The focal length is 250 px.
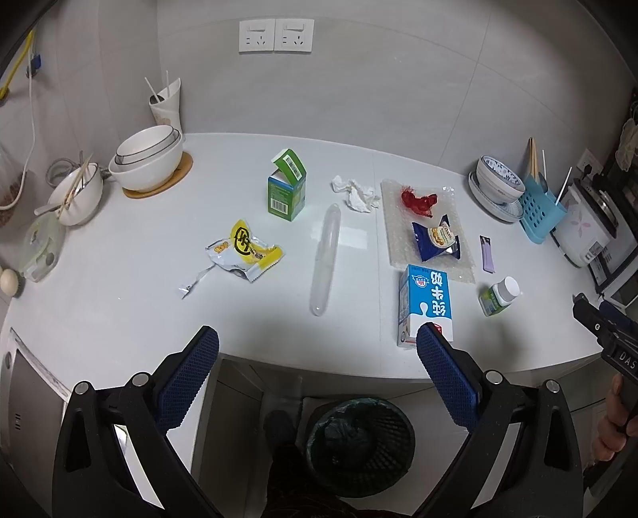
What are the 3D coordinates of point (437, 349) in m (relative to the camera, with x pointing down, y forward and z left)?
(0.035, 0.085, -0.048)

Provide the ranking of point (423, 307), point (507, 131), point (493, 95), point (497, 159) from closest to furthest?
point (423, 307)
point (493, 95)
point (507, 131)
point (497, 159)

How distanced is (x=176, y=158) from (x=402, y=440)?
0.872 meters

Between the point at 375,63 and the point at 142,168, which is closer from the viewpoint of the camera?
the point at 142,168

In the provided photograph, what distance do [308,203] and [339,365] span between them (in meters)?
0.286

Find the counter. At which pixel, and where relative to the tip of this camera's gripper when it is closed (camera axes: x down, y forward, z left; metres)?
(120,287), offset (0.006, 0.169, 0.314)

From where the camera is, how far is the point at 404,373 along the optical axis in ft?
0.916

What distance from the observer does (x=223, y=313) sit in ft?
0.997

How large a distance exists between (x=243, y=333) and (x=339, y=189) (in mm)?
318

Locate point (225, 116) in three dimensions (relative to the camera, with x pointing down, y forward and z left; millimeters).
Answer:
(-396, 548, 247)

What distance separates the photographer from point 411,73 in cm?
40.6

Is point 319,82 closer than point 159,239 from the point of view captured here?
No

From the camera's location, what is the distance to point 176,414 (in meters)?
0.062

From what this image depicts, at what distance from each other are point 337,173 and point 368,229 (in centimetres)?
17.2

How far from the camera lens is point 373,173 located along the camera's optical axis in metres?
0.527

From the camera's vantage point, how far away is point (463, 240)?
426 millimetres

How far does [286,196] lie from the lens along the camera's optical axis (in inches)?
14.47

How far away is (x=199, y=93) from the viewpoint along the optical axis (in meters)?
0.486
